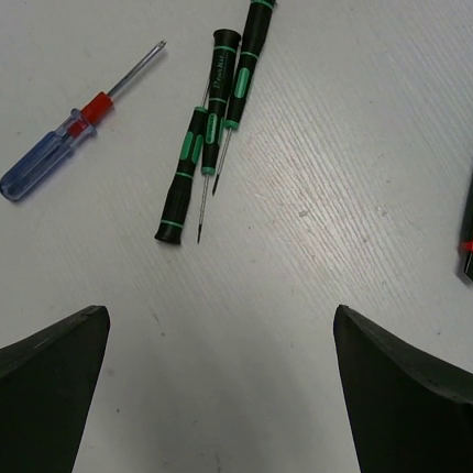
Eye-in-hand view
In 'from the camera, the black-and-green screwdriver at (257, 21) is on the ___ of the blue-handled screwdriver at (57, 145)', which option is incorrect, left or right?
Answer: Left.
Reading this photo right to left, which comes first, the black-and-green screwdriver at (257, 21) or the blue-handled screwdriver at (57, 145)?
Answer: The black-and-green screwdriver.
Suppose the wrist-camera picture is spun 180 degrees. Of the black-and-green screwdriver at (257, 21) or the blue-handled screwdriver at (57, 145), which ends up closer to the image's top?
Answer: The blue-handled screwdriver.
